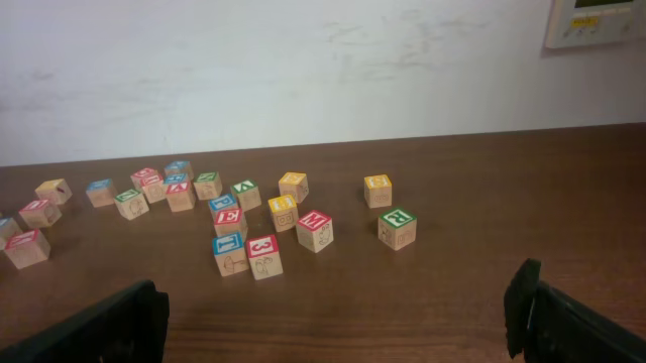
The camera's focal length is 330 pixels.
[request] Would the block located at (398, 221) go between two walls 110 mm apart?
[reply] yes
